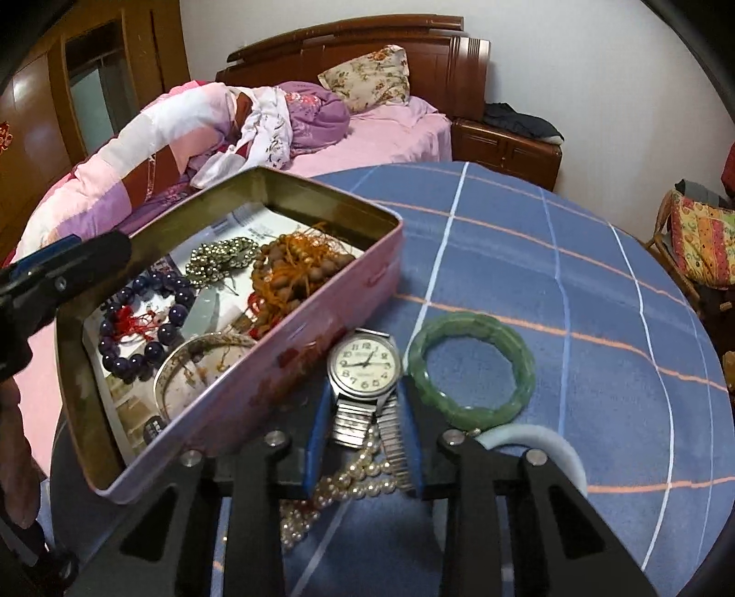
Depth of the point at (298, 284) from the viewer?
12.3 cm
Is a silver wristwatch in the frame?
Yes
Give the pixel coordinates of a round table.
(574, 257)
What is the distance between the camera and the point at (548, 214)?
21.4 cm
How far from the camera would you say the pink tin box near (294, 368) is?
11.9 cm
